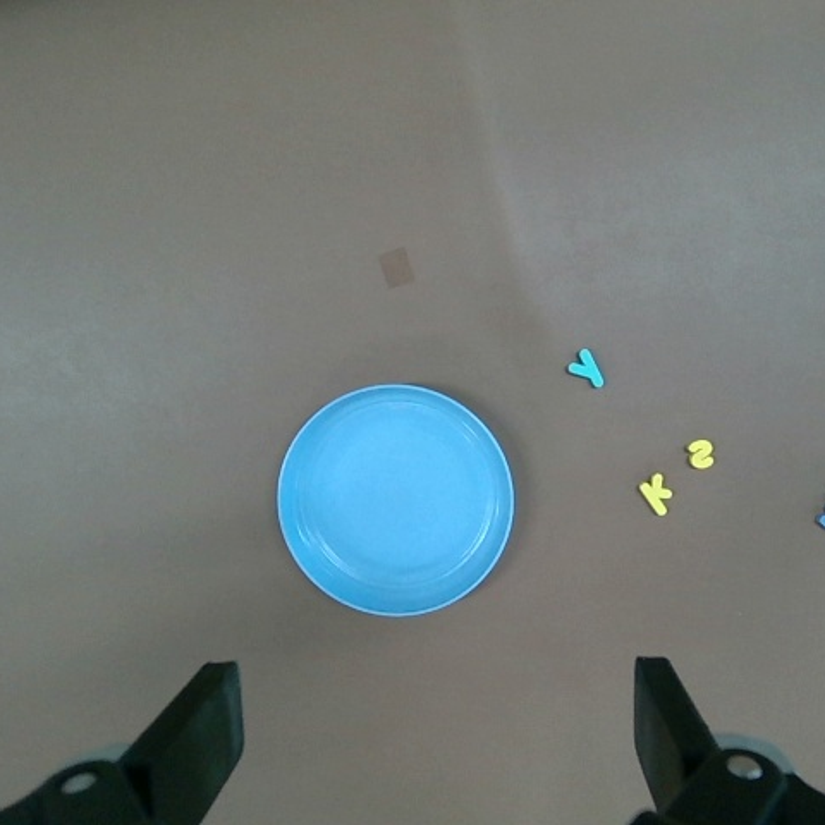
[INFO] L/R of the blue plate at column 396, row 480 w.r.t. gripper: left
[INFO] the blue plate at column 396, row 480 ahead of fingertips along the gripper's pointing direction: 412 mm
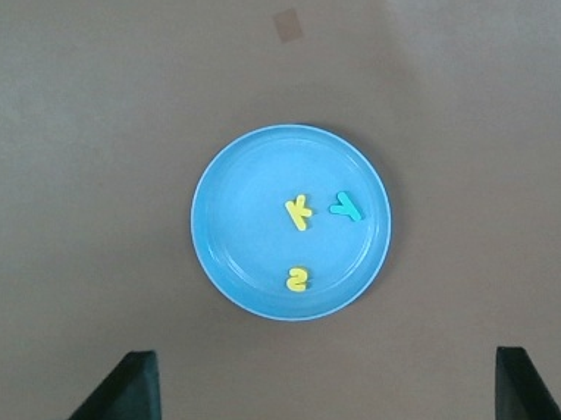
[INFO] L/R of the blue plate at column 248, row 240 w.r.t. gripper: left
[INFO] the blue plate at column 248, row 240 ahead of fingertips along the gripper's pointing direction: 415 mm
